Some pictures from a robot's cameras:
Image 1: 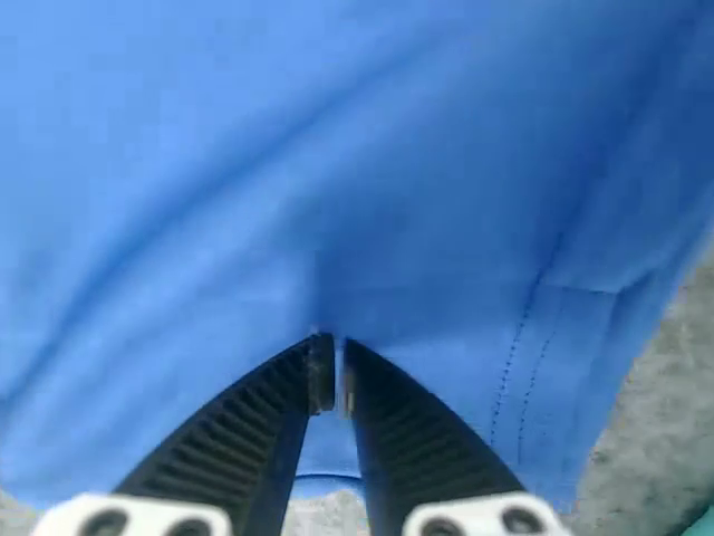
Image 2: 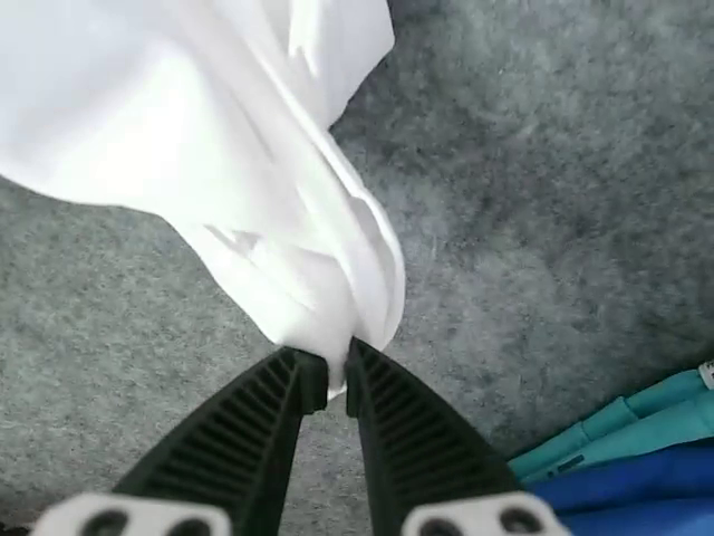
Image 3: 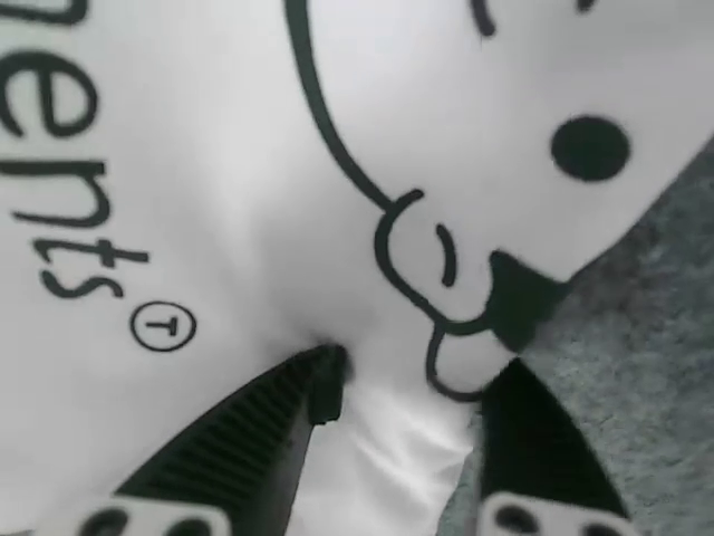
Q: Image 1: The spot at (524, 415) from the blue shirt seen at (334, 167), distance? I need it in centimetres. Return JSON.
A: {"result_cm": 9.7}
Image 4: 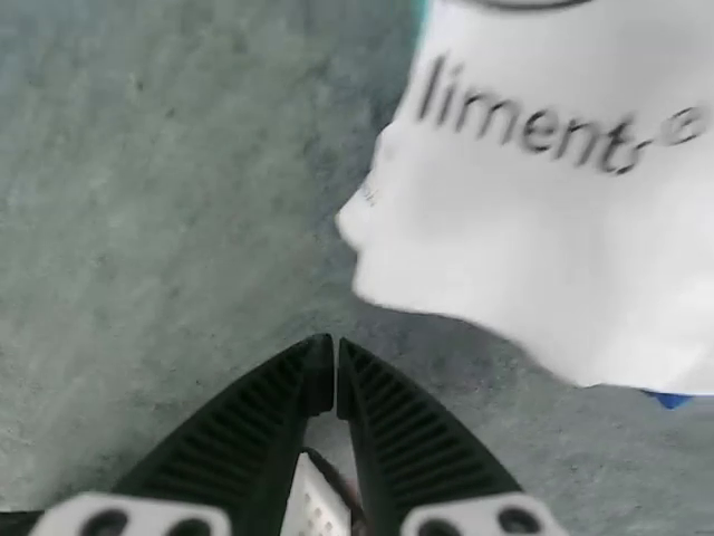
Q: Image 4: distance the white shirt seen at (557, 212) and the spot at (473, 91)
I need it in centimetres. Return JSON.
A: {"result_cm": 4.7}
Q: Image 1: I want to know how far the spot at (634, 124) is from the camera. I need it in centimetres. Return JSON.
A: {"result_cm": 12.1}
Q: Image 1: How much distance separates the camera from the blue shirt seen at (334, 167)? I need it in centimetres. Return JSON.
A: {"result_cm": 13.0}
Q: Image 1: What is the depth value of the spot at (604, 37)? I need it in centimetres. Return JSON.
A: {"result_cm": 11.3}
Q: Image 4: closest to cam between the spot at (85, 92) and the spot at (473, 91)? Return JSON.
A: {"result": "spot at (473, 91)"}
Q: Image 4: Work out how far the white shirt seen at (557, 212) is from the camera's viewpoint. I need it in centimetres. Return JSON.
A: {"result_cm": 16.2}
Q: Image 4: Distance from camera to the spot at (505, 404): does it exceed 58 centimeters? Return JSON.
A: {"result": false}
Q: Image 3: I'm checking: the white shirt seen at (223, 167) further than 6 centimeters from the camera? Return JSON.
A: {"result": true}
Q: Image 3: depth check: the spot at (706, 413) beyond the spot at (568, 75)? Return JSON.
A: {"result": true}
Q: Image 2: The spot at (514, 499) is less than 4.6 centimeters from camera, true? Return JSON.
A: {"result": false}
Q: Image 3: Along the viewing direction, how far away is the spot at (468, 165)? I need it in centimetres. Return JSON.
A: {"result_cm": 9.4}
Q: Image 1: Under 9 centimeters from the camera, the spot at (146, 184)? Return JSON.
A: {"result": false}
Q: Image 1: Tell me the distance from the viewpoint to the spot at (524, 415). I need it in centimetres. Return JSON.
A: {"result_cm": 15.9}
